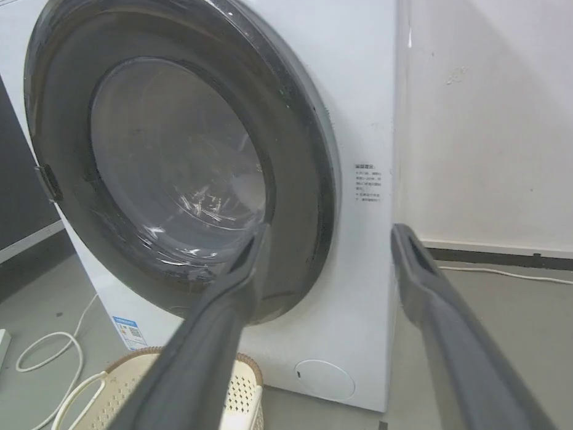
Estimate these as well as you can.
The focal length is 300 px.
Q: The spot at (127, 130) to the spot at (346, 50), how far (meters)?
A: 0.360
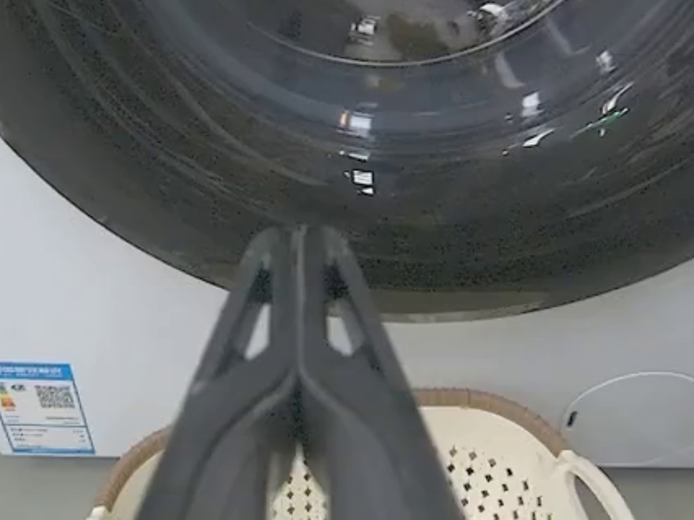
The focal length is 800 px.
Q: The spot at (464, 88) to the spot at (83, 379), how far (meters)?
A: 0.338
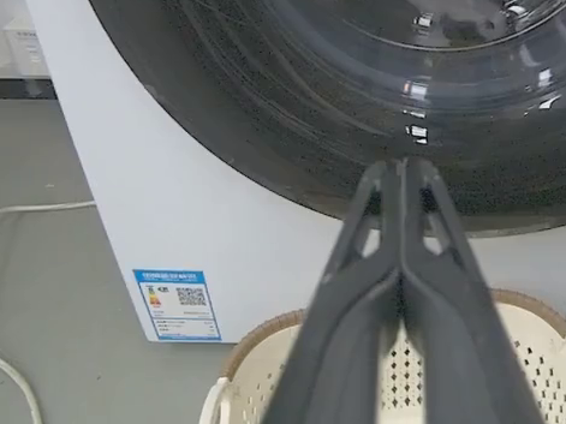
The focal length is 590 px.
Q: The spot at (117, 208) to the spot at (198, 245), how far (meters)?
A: 0.077
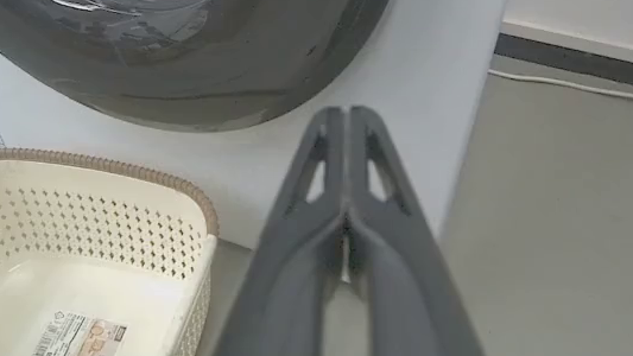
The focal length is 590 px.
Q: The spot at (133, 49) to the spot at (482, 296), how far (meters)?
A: 0.467
